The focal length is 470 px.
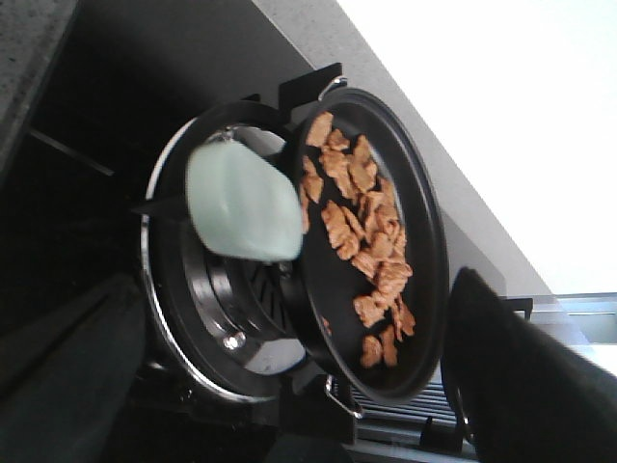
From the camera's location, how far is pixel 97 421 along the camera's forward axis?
88 mm

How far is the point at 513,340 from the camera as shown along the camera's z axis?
85 millimetres

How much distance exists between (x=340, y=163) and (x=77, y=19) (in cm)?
14.5

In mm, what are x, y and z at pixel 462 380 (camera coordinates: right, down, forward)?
(31, 34, 98)

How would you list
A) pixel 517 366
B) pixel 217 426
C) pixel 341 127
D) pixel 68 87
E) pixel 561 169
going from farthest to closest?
1. pixel 561 169
2. pixel 341 127
3. pixel 217 426
4. pixel 68 87
5. pixel 517 366

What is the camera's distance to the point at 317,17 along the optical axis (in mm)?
404

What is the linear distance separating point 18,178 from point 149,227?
58 mm

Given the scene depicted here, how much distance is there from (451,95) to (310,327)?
43.6 centimetres

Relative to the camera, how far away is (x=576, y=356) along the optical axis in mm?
77

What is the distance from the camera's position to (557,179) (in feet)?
2.291

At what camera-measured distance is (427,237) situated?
0.319 m

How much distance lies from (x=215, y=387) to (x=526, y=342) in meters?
0.198

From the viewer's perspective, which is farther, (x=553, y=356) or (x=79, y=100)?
(x=79, y=100)

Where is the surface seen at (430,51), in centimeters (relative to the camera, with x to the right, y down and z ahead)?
(12.5, -16.5, 49.3)

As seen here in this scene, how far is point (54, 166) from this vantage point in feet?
0.661

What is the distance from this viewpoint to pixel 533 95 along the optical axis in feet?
1.759

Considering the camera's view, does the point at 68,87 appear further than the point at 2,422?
Yes

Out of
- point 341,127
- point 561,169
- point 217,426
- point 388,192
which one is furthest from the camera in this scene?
point 561,169

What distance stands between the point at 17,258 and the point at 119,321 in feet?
0.388

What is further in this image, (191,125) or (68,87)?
(191,125)

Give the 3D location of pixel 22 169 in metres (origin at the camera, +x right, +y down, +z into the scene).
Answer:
(-0.114, -0.017, 0.191)

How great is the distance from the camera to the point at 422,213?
32.0cm

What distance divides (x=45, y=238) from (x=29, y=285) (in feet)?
0.063
